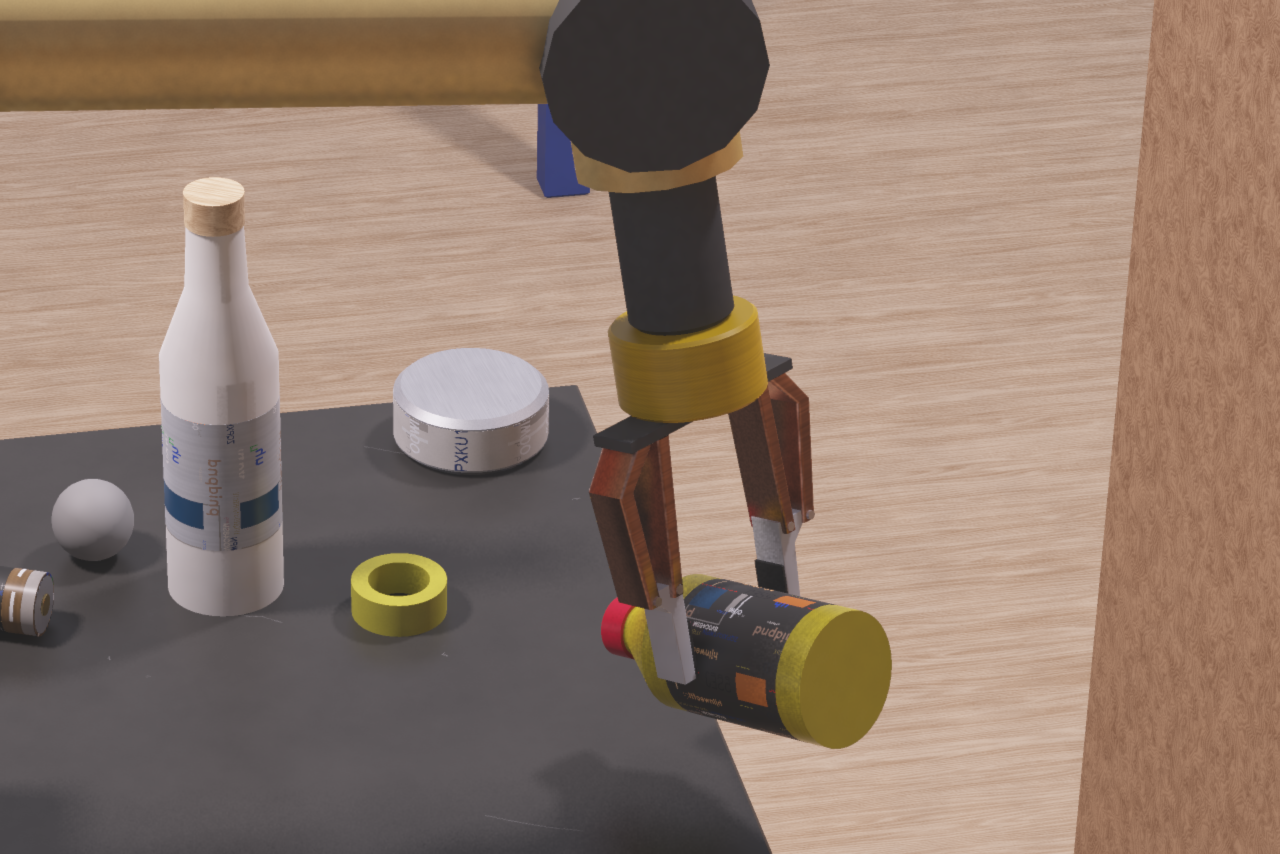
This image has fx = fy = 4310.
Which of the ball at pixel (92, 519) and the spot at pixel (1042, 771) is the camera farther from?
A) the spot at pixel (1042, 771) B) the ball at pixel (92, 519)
A
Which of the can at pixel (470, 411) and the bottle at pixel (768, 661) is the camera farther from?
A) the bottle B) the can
B
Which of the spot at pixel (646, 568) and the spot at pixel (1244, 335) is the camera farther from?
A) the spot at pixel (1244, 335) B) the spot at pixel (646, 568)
A
